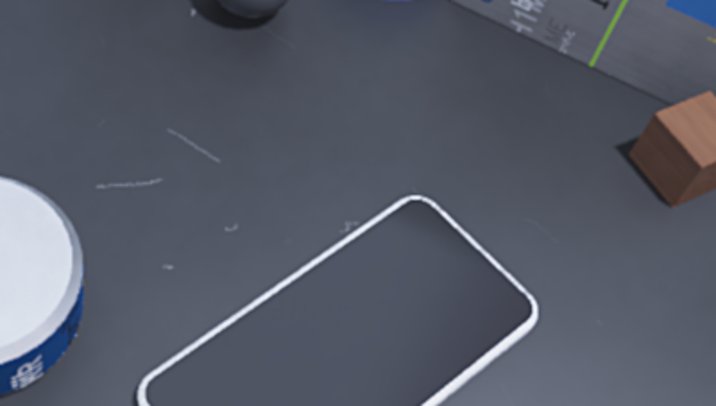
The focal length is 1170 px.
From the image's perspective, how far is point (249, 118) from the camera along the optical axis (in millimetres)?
533

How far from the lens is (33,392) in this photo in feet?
1.446

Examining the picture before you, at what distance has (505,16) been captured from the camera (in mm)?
588

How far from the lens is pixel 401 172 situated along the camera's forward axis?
0.531 metres

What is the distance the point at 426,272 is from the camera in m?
0.494

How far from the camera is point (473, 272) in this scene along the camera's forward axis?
49.8 cm

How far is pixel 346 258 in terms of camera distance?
1.610ft

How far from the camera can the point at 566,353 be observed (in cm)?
49.4
